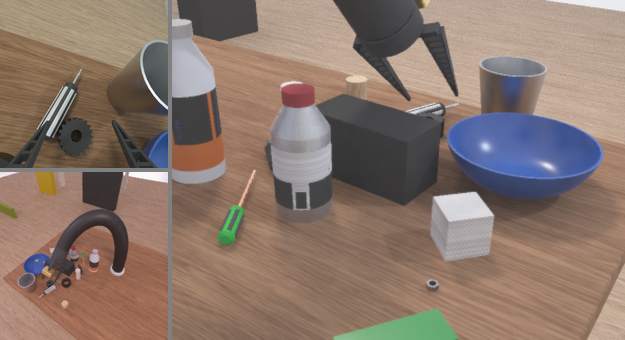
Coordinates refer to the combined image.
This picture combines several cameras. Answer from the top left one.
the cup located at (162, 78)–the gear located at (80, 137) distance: 145 millimeters
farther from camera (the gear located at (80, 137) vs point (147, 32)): point (147, 32)
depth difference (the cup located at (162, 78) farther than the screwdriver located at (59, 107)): 24 millimeters
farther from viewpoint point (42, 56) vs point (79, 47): point (79, 47)
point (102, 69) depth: 201 millimeters
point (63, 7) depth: 1103 millimeters
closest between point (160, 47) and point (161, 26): point (160, 47)
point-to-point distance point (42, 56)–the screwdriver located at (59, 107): 91 millimeters
